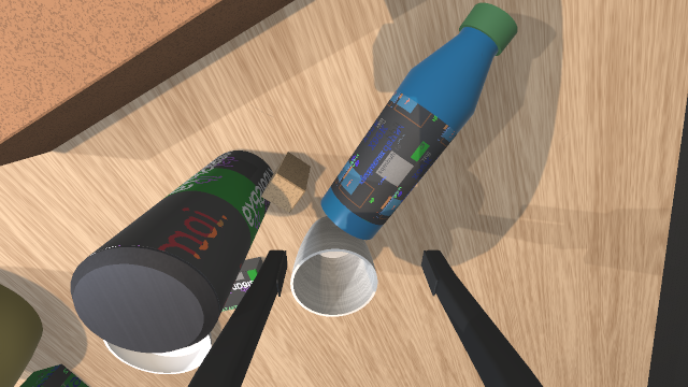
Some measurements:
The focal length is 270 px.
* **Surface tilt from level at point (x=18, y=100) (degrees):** 0
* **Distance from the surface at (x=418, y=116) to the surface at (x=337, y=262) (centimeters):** 15.1
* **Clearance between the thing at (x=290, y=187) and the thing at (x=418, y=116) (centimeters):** 1.8
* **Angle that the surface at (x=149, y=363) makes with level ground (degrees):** 68
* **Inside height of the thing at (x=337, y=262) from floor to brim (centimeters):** 5.9
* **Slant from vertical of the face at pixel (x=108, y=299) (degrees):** 90
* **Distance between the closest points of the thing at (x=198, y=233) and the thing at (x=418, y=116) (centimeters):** 3.7
